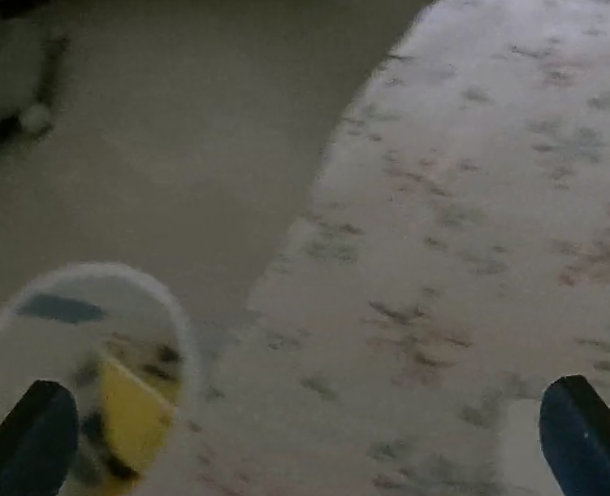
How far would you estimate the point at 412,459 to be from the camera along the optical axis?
8.36 inches

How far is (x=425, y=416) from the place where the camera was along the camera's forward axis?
0.217m

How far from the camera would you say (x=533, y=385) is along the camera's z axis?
0.208 m

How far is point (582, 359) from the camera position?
20.3 cm

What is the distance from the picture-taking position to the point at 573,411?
0.091 meters
